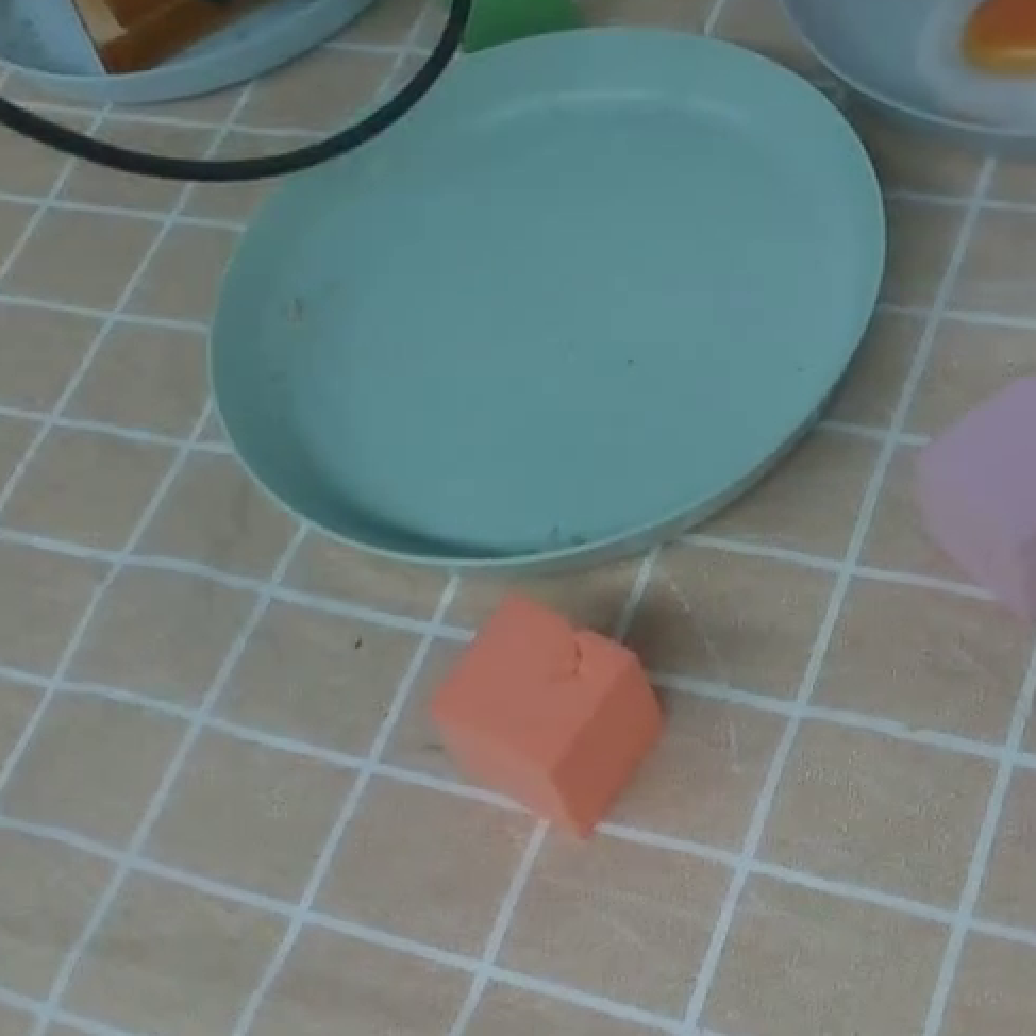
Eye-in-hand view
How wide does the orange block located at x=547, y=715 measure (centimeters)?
4.8 cm

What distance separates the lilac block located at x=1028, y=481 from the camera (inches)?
16.6 in

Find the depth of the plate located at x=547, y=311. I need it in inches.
21.0 in

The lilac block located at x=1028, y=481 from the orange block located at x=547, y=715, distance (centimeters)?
11.7 cm

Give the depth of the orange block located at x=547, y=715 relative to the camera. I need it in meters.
0.424 m

